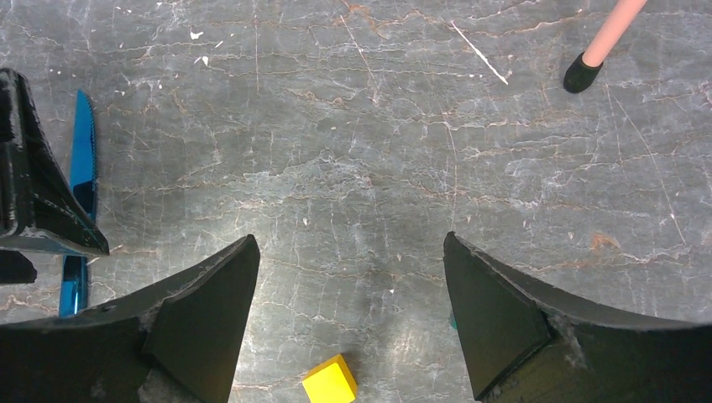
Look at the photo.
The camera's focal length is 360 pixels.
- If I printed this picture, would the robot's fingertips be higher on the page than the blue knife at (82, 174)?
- No.
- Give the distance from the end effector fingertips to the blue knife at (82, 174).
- Estimated at 25.1 cm.
